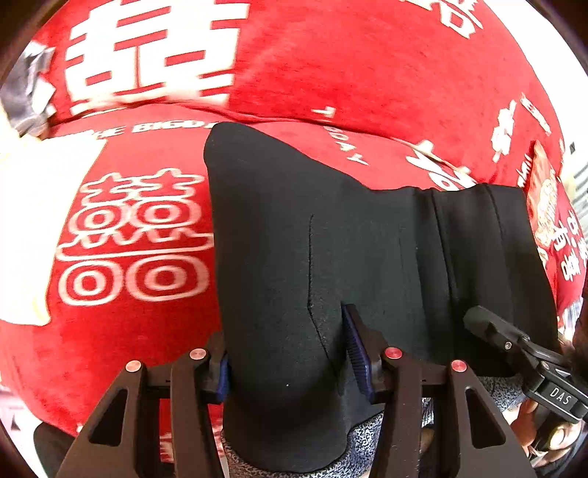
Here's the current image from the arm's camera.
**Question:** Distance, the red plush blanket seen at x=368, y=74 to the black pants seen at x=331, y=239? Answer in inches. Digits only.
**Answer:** 14.4

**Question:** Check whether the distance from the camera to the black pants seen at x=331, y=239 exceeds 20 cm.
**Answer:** No

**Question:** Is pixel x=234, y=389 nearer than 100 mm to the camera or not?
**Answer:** Yes

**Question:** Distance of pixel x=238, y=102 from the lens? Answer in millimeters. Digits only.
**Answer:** 342

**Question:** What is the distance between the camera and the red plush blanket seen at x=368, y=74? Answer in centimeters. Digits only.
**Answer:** 28.9

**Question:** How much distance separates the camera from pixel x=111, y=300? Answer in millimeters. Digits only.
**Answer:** 154

